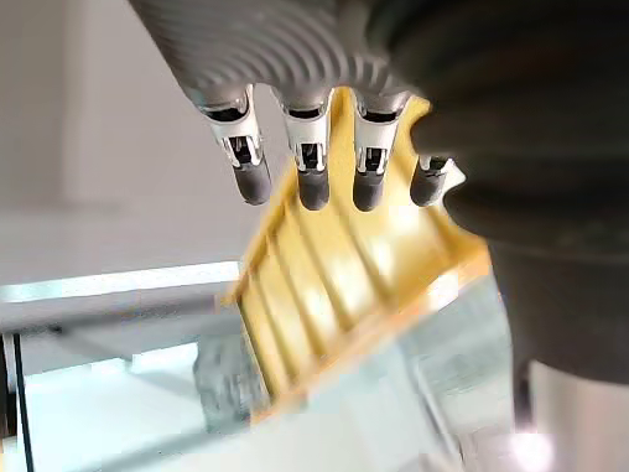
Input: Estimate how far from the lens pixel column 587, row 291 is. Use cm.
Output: 4.9 centimetres
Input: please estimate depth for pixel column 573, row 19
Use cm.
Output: 3.9 centimetres
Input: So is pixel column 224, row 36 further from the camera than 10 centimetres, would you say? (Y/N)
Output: N
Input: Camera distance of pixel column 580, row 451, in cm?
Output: 5.9 centimetres
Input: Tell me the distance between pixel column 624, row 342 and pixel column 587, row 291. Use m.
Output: 0.009 metres
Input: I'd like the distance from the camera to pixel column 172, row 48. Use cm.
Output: 7.6 centimetres
